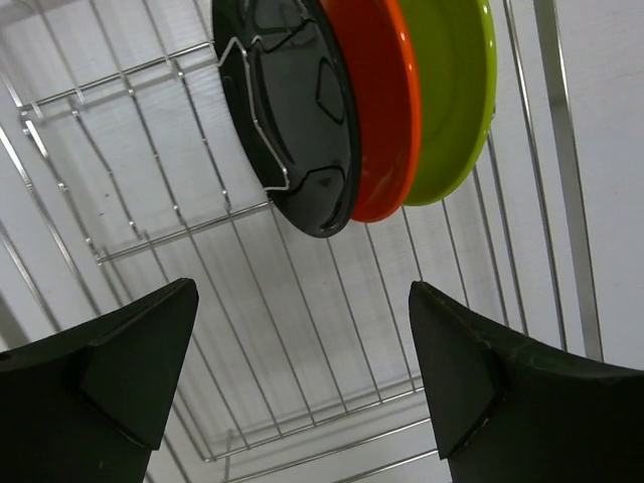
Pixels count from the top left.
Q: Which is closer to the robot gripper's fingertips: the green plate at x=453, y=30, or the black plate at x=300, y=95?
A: The black plate.
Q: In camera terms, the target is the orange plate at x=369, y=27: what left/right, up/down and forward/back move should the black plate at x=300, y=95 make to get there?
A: Right by 28mm, then up by 18mm, then back by 23mm.
